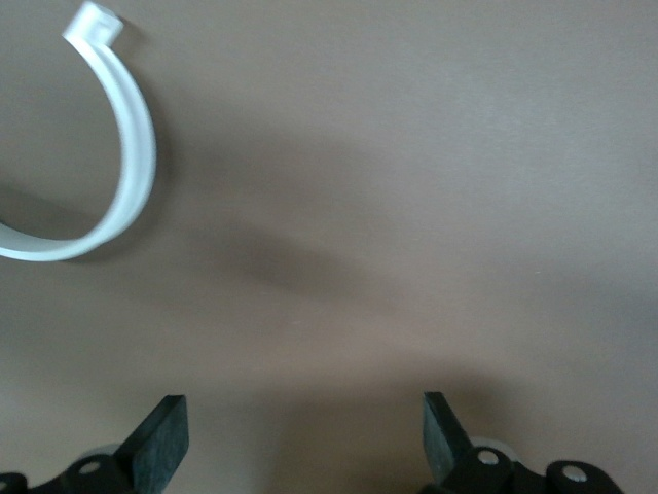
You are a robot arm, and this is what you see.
Could you figure out which of pixel (544, 257) and pixel (99, 377) is farther away? It's pixel (99, 377).
how far away is pixel (301, 141) from the camera in this shot Roughly 25.3 cm.
Which is nearer to the camera, would you say: pixel (490, 176) or pixel (416, 420)? Pixel (490, 176) is closest.
Is the separation between pixel (625, 466) and the camera under 17 cm? Write 1 for yes and 0 for no. 0
Determine the distance from pixel (625, 466) to pixel (99, 377). Approximately 43.1 cm.
Estimate how far from the lens pixel (479, 310) is. It's roughly 28.4 cm from the lens.
need distance pixel (301, 141) to pixel (490, 176) Roughly 12.3 cm.
